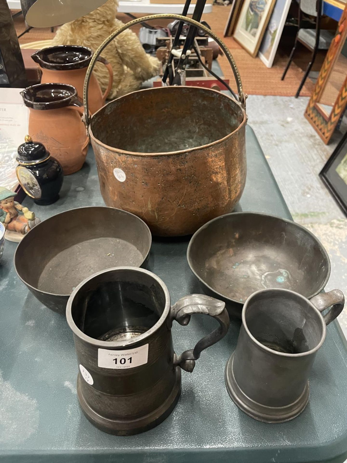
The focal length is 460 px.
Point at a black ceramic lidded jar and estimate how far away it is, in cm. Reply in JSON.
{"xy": [39, 172], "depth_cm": 71.3}
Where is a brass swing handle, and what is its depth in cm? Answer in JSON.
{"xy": [161, 17], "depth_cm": 60.3}
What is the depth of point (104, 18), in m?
0.934
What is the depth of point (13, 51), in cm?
89.6
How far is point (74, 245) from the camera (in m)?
0.684
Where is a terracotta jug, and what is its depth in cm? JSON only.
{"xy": [57, 123], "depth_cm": 75.8}
